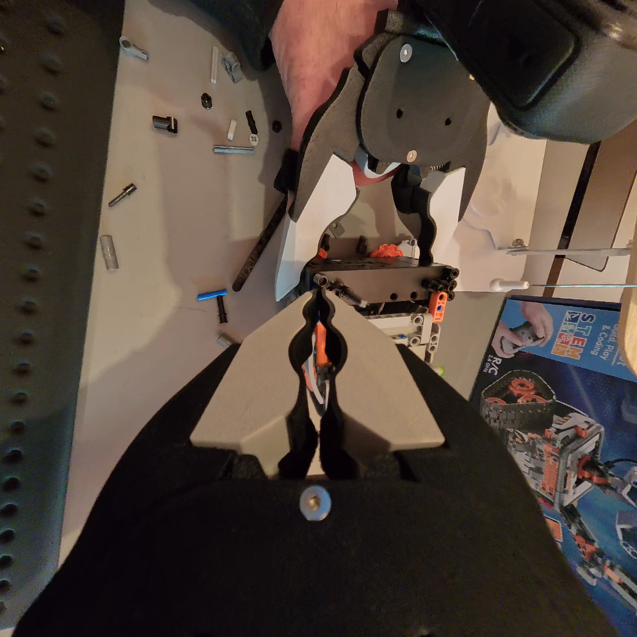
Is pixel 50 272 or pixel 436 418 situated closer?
pixel 436 418

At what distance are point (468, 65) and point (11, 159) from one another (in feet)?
0.821

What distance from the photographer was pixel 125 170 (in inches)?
7.83

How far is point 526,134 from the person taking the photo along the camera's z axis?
83 millimetres

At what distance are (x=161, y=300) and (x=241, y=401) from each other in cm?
18.7

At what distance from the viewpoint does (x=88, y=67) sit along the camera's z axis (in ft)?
0.564

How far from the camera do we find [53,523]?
0.701 ft

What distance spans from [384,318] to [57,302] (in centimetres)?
22.7

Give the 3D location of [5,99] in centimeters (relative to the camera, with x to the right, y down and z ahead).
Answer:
(-18.6, -13.0, 15.9)

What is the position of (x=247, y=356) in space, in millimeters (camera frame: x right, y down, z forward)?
(-24, 12, 88)

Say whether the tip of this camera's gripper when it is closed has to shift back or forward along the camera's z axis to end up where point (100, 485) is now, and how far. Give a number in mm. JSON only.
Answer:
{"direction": "forward", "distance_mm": 78}

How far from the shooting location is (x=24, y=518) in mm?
199

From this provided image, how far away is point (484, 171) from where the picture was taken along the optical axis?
0.288 m

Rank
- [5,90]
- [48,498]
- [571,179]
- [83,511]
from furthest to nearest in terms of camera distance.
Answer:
[571,179] → [83,511] → [48,498] → [5,90]

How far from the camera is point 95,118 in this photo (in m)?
0.180

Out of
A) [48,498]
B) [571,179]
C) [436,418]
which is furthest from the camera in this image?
[571,179]

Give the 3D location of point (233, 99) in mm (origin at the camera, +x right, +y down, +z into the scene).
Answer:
(-68, -174, 213)

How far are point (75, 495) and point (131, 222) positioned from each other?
232 mm

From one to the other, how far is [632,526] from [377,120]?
347mm

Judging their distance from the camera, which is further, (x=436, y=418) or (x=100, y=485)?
(x=100, y=485)

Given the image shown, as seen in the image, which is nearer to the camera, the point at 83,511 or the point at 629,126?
the point at 83,511

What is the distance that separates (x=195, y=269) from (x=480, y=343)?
0.342m

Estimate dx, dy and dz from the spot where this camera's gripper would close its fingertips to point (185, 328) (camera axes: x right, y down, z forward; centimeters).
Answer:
(-11.5, 2.3, 7.9)

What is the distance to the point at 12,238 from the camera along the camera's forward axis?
6.71 inches

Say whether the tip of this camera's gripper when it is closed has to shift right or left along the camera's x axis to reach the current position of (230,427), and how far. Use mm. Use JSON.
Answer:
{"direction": "left", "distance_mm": 23}

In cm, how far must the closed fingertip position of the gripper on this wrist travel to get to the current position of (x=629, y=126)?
52.6

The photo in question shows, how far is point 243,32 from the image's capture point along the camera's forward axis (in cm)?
17.1
